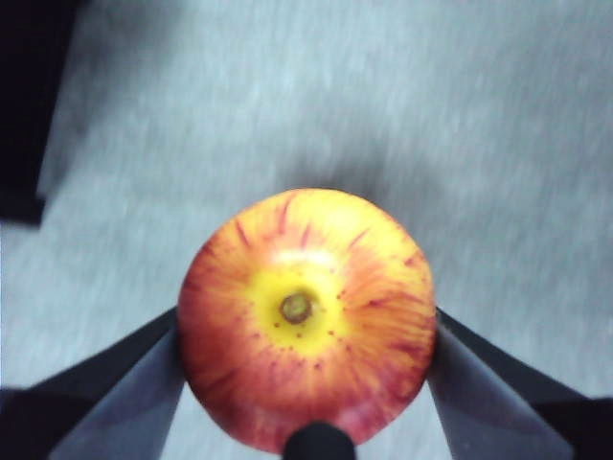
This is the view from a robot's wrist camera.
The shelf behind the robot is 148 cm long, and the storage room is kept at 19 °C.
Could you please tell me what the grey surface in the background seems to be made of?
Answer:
A fabric or carpet-like material
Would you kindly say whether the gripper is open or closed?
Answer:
The gripper is open, with its fingers spread apart.
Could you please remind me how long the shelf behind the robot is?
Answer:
The shelf behind the robot is 148 cm long.
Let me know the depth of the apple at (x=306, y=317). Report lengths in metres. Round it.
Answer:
0.10 meters
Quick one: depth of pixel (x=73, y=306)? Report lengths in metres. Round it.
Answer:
0.18 meters
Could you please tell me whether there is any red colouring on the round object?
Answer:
Yes, there is.
